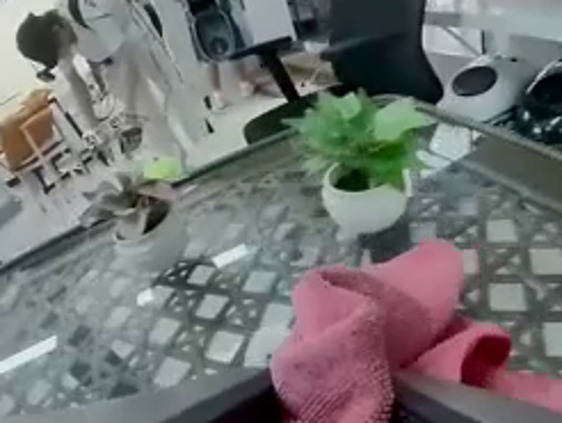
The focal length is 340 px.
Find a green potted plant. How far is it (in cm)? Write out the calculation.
Pixel: (355, 140)
Edges: (299, 142), (404, 174)
Apparent size = sqrt((404 - 299)^2 + (174 - 142)^2) = 110 px
True size ≈ 7.0 cm
Depth = focal length * true size / apparent size = 340 * 7.0 / 110 = 21.6 cm
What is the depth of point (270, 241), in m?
0.296
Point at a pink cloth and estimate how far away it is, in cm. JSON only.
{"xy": [339, 419], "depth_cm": 7.5}
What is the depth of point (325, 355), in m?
0.082
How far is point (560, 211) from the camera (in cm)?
23.4
